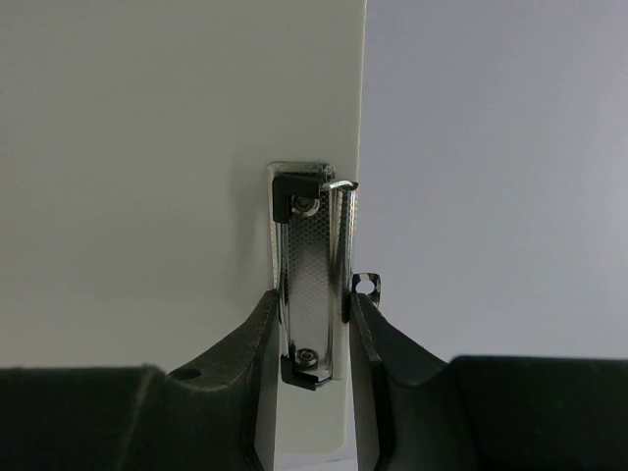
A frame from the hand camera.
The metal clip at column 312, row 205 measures 2.8 cm across.
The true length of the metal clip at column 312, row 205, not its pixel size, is 8.6 cm.
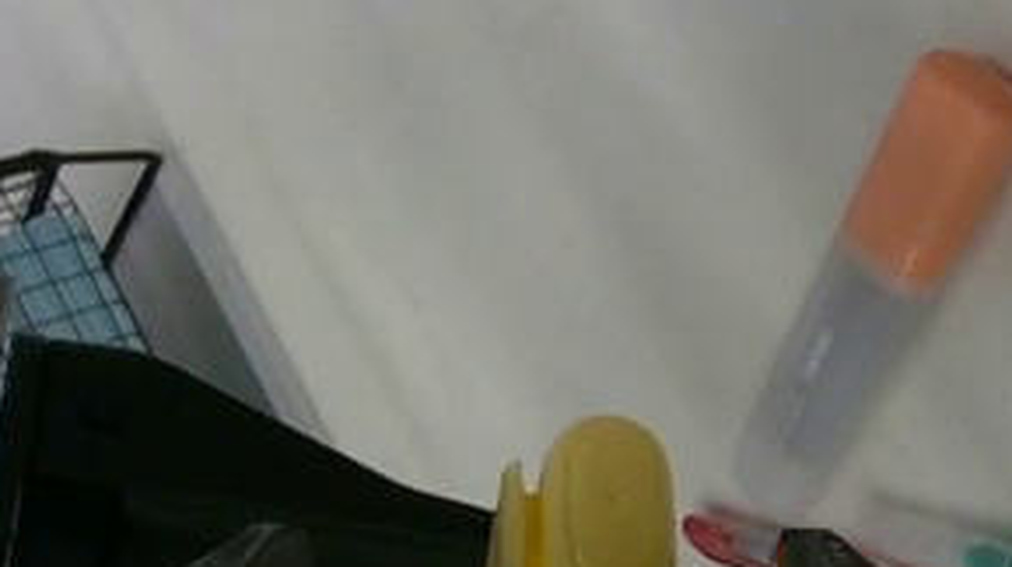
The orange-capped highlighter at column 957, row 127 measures 2.4 cm across.
